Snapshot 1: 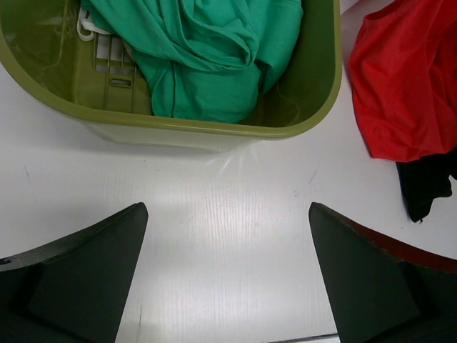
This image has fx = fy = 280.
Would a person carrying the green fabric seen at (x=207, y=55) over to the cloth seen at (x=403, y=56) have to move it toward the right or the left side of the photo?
right
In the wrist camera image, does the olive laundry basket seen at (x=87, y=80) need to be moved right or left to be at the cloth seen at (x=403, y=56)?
right
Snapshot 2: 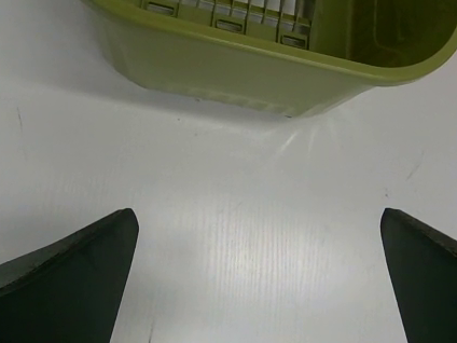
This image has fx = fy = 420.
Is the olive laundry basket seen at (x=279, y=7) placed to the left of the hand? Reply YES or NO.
NO.
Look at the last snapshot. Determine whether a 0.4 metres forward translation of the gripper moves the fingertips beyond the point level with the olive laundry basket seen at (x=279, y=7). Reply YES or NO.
YES.
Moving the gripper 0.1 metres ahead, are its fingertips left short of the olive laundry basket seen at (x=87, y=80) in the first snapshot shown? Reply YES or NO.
YES.
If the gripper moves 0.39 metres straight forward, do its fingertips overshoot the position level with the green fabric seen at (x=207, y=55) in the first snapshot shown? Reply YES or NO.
YES.
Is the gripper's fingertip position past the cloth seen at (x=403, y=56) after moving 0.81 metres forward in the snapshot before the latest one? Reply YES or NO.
YES.
